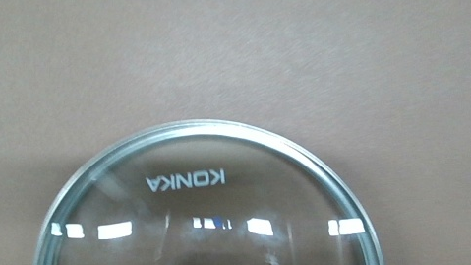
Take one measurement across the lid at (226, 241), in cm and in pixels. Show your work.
Real size: about 15.3 cm
Edges: (43, 225), (380, 255)
Size in pixels = sqrt((380 - 43)^2 + (255 - 225)^2) = 338 px
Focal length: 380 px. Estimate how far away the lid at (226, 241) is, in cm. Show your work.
Depth = focal length * real size / size in pixels = 380 * 15.3 / 338 = 17.2 cm
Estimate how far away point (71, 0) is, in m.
0.165
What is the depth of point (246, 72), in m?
0.170
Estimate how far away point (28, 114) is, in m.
0.172
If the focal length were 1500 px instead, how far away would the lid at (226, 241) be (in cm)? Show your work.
Depth = focal length * real size / size in pixels = 1500 * 15.3 / 338 = 67.9 cm
